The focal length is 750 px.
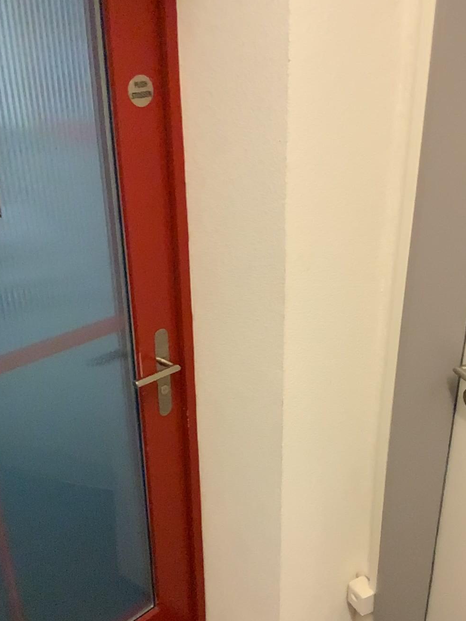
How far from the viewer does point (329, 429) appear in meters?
1.75

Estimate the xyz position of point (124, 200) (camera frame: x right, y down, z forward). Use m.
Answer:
(-0.23, -0.23, 1.60)

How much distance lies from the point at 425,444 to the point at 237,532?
1.72ft

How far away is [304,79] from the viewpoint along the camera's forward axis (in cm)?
136

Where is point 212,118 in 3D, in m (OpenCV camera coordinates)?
(-0.04, -0.38, 1.50)

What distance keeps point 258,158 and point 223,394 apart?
0.58 m

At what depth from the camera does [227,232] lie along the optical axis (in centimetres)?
157

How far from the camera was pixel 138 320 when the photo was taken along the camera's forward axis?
5.69 feet

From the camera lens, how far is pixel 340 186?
1.51 metres

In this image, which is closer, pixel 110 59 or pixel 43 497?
pixel 110 59

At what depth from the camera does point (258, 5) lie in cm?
133

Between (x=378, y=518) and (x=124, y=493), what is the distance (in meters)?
0.65

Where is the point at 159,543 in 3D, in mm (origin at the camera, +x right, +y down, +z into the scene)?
(-197, 624, 1987)

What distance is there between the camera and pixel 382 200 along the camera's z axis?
1627 millimetres

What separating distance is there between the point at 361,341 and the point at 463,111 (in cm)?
55

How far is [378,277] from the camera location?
1694 mm

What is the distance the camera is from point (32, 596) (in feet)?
5.69

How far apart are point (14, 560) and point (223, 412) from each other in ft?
1.88

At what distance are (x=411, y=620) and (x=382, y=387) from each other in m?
0.73

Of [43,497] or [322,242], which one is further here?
[43,497]
